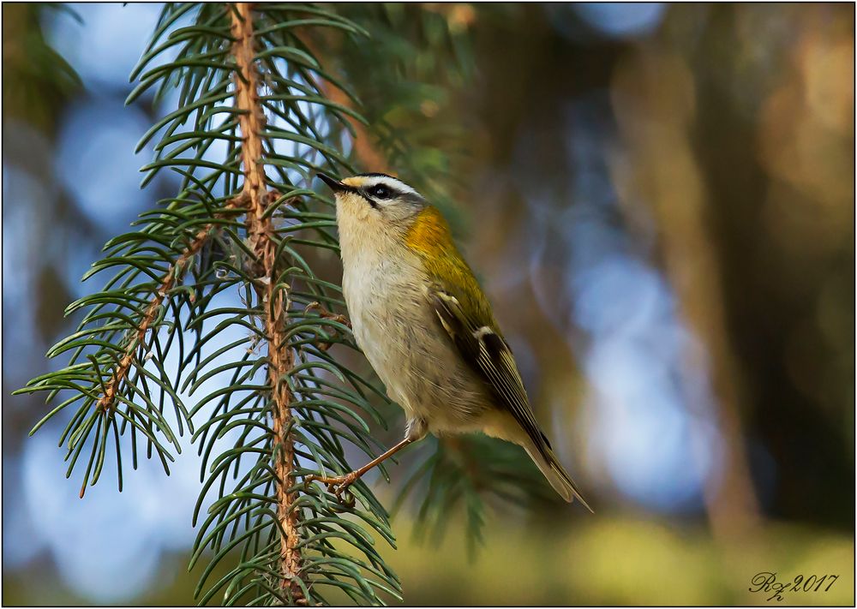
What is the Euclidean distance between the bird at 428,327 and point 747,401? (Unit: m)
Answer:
0.121 m.
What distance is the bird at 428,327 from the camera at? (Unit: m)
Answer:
0.233 m.
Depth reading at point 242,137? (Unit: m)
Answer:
0.189 m.
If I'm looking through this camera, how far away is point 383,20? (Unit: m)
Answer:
0.239 m.
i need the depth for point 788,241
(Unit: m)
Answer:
0.320 m.
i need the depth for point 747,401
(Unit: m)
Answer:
0.314 m.
